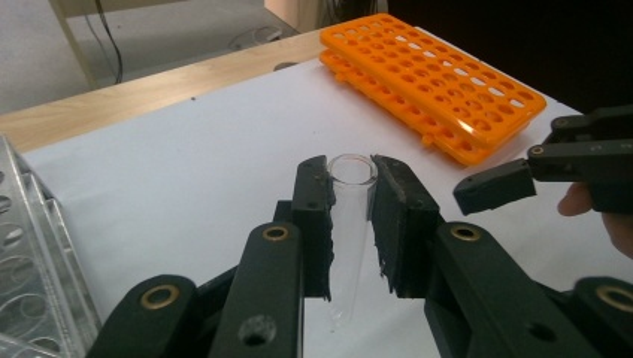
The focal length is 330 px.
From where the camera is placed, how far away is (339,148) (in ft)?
1.09

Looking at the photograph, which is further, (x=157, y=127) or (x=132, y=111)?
(x=132, y=111)

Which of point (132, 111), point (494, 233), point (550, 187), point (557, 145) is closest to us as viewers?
point (557, 145)

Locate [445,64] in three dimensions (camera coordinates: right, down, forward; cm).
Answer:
(14.9, -13.2, 37.2)

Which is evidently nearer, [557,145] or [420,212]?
[420,212]

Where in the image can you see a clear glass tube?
[348,224]

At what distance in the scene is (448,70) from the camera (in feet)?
1.17

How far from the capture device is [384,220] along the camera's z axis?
0.09 m

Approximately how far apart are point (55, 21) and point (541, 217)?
2417 millimetres

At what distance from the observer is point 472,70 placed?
36.2cm

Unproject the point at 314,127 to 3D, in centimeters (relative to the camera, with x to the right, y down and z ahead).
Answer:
(-0.2, -5.6, 34.9)

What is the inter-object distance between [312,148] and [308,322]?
0.17 m

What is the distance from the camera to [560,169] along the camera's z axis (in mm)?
162

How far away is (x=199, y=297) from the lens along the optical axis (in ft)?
0.21

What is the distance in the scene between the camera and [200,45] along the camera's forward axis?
5.674 ft

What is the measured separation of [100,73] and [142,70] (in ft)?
0.63

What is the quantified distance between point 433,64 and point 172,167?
296 millimetres

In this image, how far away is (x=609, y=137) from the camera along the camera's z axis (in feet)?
0.54
